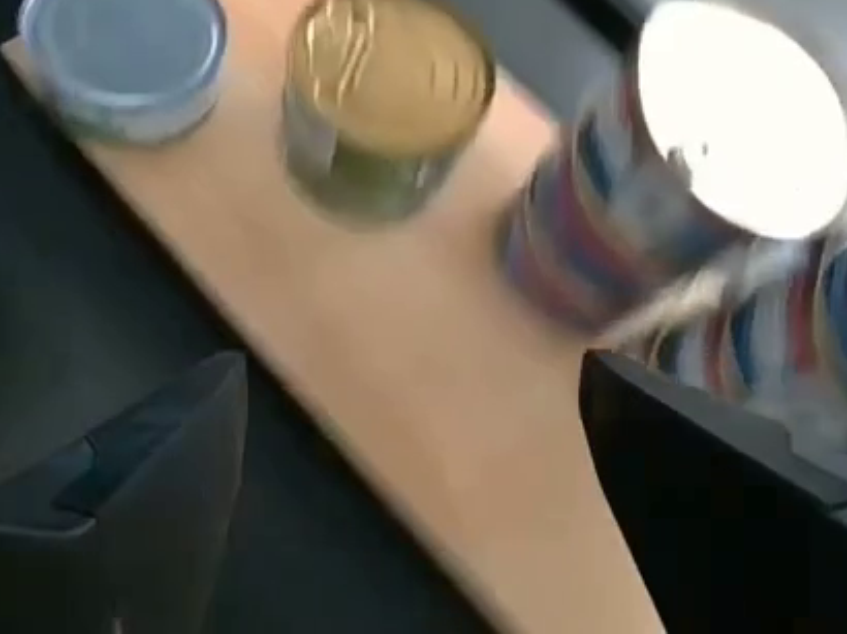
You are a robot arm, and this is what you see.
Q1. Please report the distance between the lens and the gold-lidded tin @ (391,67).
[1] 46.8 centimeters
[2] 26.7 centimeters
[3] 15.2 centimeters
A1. [2] 26.7 centimeters

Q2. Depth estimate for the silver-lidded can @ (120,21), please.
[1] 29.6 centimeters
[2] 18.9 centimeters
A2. [1] 29.6 centimeters

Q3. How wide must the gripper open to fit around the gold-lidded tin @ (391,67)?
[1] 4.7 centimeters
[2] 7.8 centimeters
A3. [2] 7.8 centimeters

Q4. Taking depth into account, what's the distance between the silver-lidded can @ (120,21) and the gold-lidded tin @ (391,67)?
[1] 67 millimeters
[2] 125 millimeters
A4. [2] 125 millimeters

